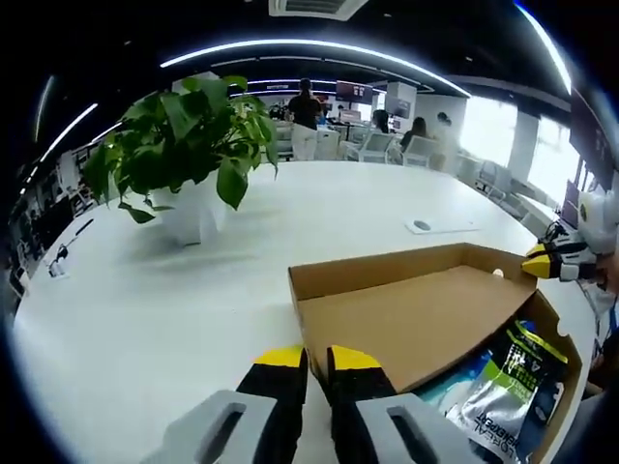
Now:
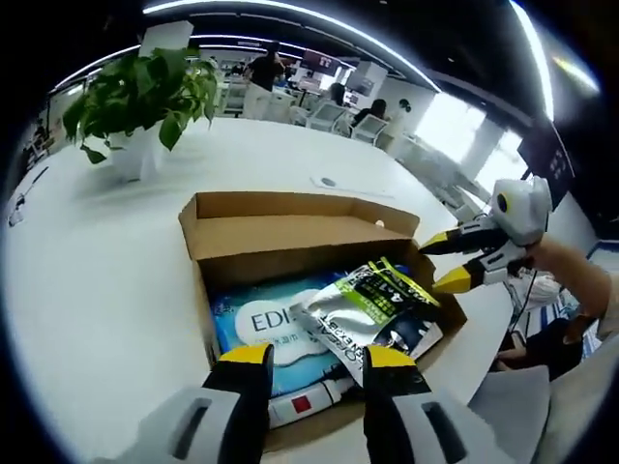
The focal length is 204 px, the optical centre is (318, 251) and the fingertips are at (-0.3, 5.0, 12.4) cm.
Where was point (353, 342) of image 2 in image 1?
[505, 433]
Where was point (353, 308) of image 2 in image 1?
[504, 395]
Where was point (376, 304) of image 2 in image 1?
[521, 382]
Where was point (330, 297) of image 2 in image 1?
[482, 388]
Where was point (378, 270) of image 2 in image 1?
[515, 337]
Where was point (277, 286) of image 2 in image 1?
[426, 391]
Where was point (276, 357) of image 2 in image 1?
out of view
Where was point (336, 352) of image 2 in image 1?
[492, 449]
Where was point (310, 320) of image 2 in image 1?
[468, 423]
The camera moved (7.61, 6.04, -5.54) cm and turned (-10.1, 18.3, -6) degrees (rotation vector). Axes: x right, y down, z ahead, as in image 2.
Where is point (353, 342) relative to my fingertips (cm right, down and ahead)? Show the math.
Match in image 1: (505, 433)
Lens distortion: too large to triangulate
Depth by eye ≈ 17.5 cm
Right of the camera ≈ 3.2 cm
Down from the camera ≈ 8.5 cm
From the fingertips = (right, down, depth) - fingertips = (3.2, 8.5, 17.5) - (-0.3, 5.0, 12.4) = (3.5, 3.5, 5.1) cm
Between the fingers? no
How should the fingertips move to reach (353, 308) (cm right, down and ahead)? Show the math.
Match in image 1: (504, 395)
Lens distortion: too large to triangulate
Depth by eye ≈ 20.7 cm
Right of the camera ≈ 3.6 cm
Down from the camera ≈ 6.1 cm
From the fingertips = (right, down, depth) - fingertips = (3.6, 6.1, 20.7) - (-0.3, 5.0, 12.4) = (3.9, 1.1, 8.3) cm
Between the fingers? no
